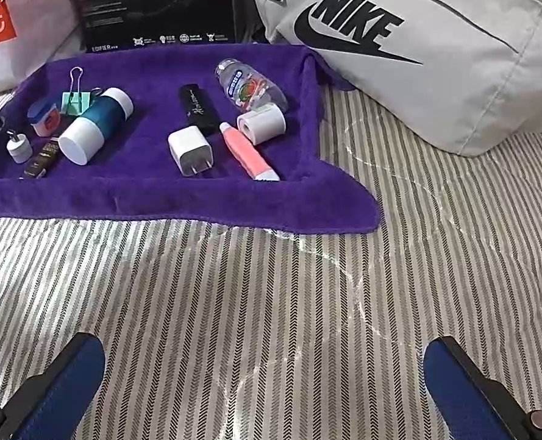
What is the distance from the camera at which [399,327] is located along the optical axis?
0.220 metres

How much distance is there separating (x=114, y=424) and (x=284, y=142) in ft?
0.827

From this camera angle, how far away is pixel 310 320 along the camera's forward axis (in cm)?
22.5

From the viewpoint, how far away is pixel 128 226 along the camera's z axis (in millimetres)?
272

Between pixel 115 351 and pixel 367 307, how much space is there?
163 mm

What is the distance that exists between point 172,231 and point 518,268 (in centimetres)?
26.4

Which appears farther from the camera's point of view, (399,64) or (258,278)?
(399,64)

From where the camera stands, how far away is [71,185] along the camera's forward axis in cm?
25.1

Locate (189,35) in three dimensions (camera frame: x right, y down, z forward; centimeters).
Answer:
(-10.1, -23.3, 42.4)

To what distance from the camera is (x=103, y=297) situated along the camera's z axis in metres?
0.235

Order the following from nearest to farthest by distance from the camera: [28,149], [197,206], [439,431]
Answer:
1. [439,431]
2. [197,206]
3. [28,149]

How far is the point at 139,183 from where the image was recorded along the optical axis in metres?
0.248

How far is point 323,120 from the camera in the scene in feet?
1.131

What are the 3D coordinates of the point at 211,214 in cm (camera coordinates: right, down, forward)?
(-4.2, -0.4, 26.3)

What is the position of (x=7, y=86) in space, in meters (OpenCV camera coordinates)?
(-0.368, -0.190, 0.407)

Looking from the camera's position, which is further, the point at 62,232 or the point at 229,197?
the point at 62,232

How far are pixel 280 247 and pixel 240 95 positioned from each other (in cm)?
15.4

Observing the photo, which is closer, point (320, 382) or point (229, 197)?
point (320, 382)

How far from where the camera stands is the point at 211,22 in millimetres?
410

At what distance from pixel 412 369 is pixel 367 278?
0.222 ft

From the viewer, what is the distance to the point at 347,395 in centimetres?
19.5

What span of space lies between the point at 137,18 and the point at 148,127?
0.607ft

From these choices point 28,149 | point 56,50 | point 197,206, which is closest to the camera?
point 197,206
